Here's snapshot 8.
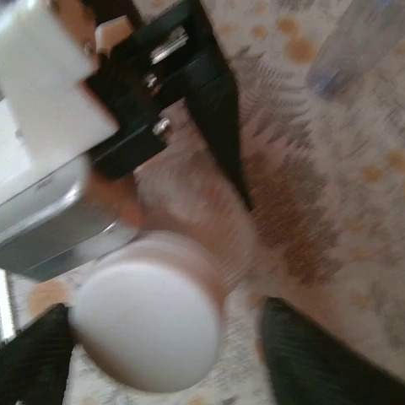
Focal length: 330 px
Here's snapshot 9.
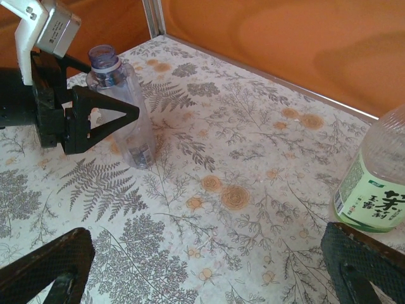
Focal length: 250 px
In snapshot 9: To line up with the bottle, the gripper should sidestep left.
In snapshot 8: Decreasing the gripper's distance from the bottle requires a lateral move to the right.
